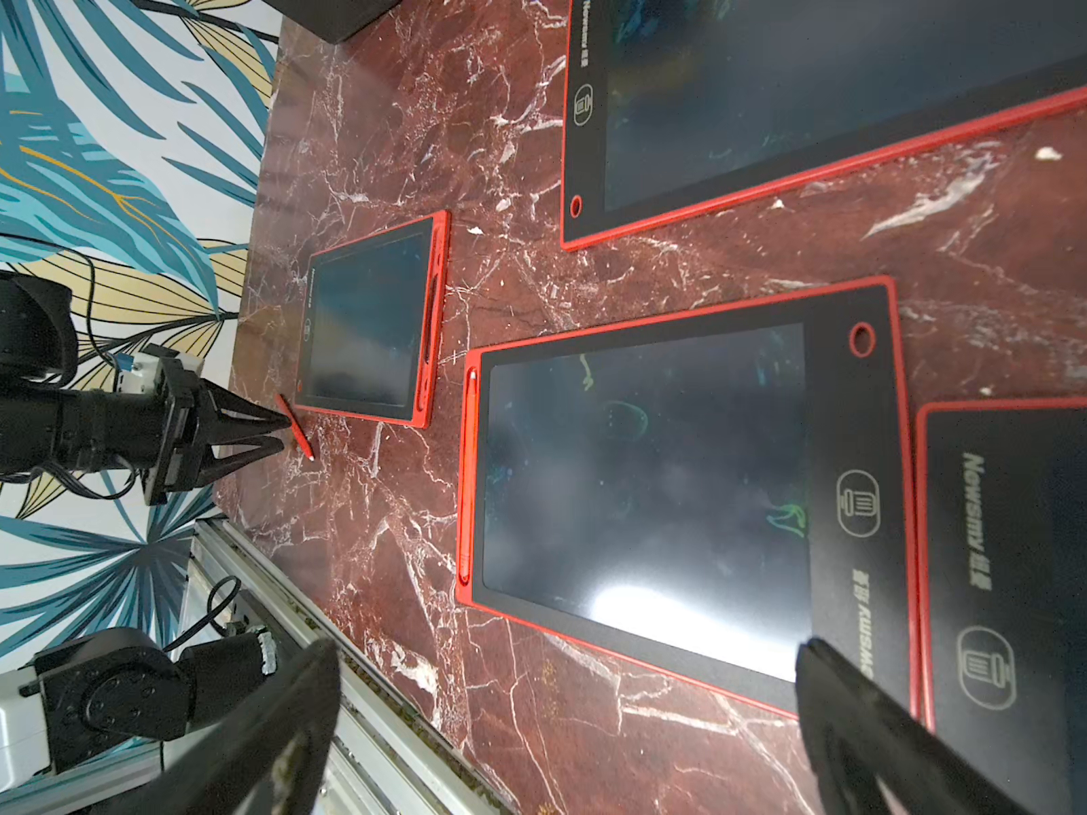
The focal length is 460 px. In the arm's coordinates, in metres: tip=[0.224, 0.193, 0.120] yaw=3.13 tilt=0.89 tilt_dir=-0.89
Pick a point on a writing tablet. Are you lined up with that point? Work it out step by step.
Writing tablet: at (1071, 494)
Spot straight below the gripper: (736, 584)
Offset right in the picture ~ 0.093 m
Offset up in the picture ~ 0.033 m
Picture right, in the arm's axes = (cos(yaw), sin(yaw)) = (cos(3.13), sin(3.13)) = (-1.000, 0.012)
Picture up, in the arm's axes = (-sin(yaw), cos(yaw)) = (-0.012, -1.000)
Move = offset right * picture right + offset up * picture up = 0.093 * (-1.000, 0.012) + 0.033 * (-0.012, -1.000) = (-0.093, -0.032) m
Target = tip + move = (0.224, 0.193) + (-0.093, -0.032) = (0.131, 0.161) m
Length of the move = sqrt((-0.093)**2 + (-0.032)**2) = 0.098 m
Lined up (within 0.02 m)? 0.098 >= 0.02, so no
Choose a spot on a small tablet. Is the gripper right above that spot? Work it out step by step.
Small tablet: at (373, 312)
Spot straight below the gripper: (736, 584)
Offset right in the picture ~ -0.279 m
Offset up in the picture ~ 0.163 m
Picture right, in the arm's axes = (cos(yaw), sin(yaw)) = (cos(3.13), sin(3.13)) = (-1.000, 0.012)
Picture up, in the arm's axes = (-sin(yaw), cos(yaw)) = (-0.012, -1.000)
Move = offset right * picture right + offset up * picture up = -0.279 * (-1.000, 0.012) + 0.163 * (-0.012, -1.000) = (0.277, -0.166) m
Target = tip + move = (0.224, 0.193) + (0.277, -0.166) = (0.501, 0.027) m
Length of the move = sqrt(0.277**2 + (-0.166)**2) = 0.323 m
Lined up (within 0.02 m)? 0.323 >= 0.02, so no
